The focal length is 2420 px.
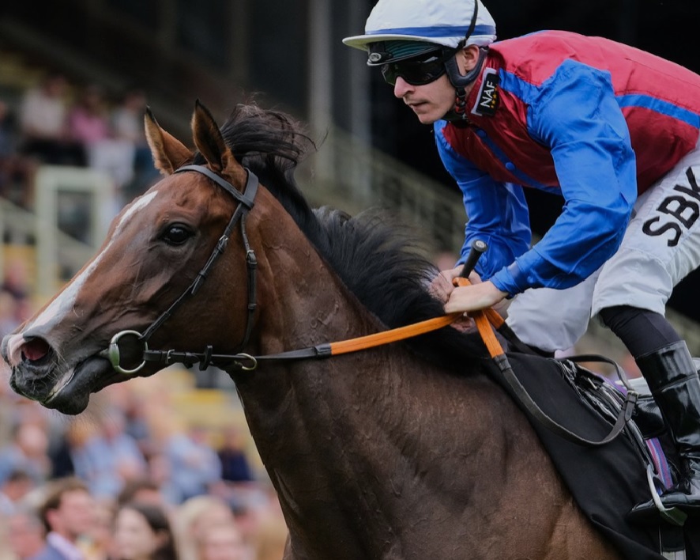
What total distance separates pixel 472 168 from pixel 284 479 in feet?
6.32

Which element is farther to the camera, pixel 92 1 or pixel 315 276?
pixel 92 1

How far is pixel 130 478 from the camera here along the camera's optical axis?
495 inches

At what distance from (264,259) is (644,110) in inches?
60.2

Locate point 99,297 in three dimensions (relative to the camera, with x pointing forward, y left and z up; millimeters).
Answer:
(6176, 639, -43)

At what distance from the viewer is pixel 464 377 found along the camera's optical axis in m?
7.21

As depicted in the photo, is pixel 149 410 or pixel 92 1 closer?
pixel 149 410

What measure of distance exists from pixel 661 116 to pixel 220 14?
79.2 feet

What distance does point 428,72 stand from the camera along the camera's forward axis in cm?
719

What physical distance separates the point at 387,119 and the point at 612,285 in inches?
887

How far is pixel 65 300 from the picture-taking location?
615cm

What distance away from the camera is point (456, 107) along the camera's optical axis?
735 centimetres

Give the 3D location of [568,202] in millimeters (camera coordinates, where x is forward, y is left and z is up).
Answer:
(6711, -607, 216)

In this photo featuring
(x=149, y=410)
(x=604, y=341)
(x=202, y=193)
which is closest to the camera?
(x=202, y=193)

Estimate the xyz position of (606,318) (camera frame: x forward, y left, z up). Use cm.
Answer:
(731, -78, -12)

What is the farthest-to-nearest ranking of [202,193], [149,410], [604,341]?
1. [604,341]
2. [149,410]
3. [202,193]

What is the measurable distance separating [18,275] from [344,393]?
42.1 feet

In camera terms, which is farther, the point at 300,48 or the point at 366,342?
the point at 300,48

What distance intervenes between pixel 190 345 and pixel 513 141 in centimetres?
146

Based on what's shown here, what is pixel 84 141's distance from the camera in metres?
24.3

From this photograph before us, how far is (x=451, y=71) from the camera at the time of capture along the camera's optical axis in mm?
7184

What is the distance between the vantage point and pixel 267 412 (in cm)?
654

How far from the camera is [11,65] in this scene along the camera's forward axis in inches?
1093
